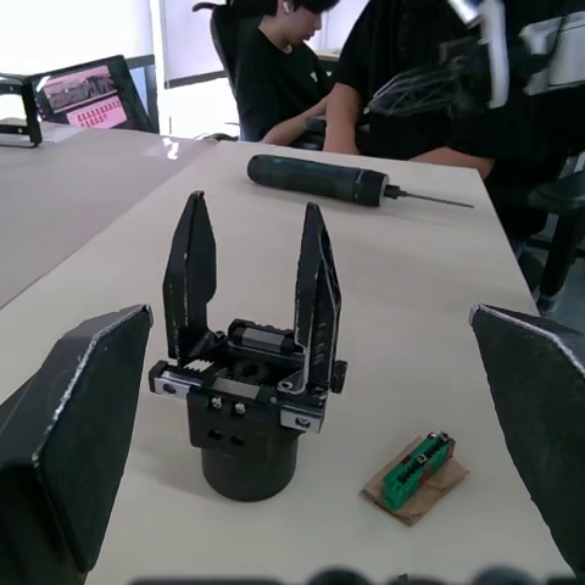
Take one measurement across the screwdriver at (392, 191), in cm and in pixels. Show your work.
Physical size ≈ 27.5 cm
Endpoints: (247, 167), (472, 205)
Apparent size = √((472 - 247)² + (205 - 167)²) = 228 px
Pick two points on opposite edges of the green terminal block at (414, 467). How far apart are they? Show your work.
Physical size ≈ 1.4 cm
Endpoints: (406, 459), (426, 479)
Apparent size = √((426 - 406)² + (479 - 459)²) = 28 px
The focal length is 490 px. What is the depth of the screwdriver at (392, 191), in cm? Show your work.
Depth = focal length × physical size / apparent size = 490 × 27.5 / 228 = 59.1 cm
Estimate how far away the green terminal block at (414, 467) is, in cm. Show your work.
Depth = focal length × physical size / apparent size = 490 × 1.4 / 28 = 24.5 cm
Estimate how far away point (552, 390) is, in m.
0.074
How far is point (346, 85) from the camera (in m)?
1.056
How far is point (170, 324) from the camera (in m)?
0.200
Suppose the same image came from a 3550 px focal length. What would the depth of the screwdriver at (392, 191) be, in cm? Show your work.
Depth = focal length × physical size / apparent size = 3550 × 27.5 / 228 = 428.2 cm
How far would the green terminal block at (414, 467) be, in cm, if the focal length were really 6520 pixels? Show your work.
Depth = focal length × physical size / apparent size = 6520 × 1.4 / 28 = 326.0 cm
